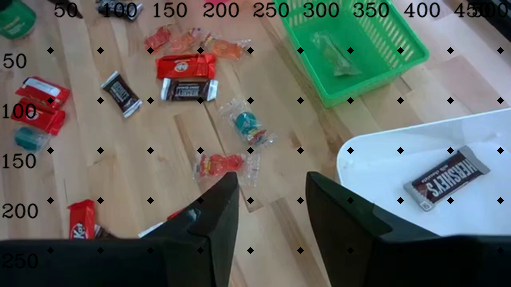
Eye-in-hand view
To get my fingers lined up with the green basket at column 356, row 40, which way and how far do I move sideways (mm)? I'd say 118 mm right.
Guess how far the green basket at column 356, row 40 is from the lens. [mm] It's roughly 329 mm from the lens.
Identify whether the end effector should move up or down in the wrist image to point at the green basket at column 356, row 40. Needs to go up.
